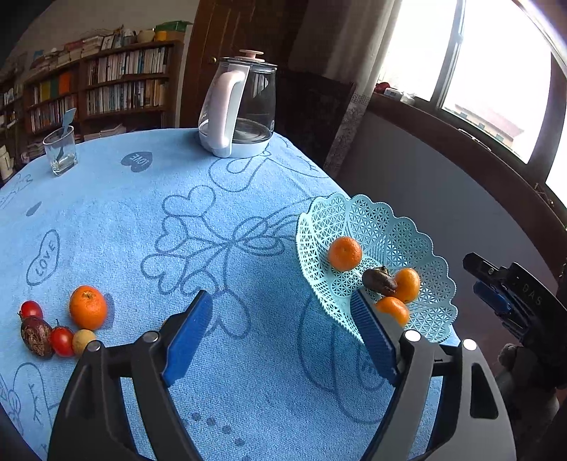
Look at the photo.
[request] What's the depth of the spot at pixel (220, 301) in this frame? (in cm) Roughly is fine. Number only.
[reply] 19
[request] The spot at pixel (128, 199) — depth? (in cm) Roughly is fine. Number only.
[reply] 24
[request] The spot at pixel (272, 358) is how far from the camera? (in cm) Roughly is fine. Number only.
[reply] 16
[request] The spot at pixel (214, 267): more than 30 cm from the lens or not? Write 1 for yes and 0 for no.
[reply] 0
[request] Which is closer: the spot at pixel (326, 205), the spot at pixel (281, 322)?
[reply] spot at pixel (281, 322)
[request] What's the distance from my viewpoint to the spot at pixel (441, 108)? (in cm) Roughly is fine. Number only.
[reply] 63
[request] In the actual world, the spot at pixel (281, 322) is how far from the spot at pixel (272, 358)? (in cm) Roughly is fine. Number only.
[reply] 4
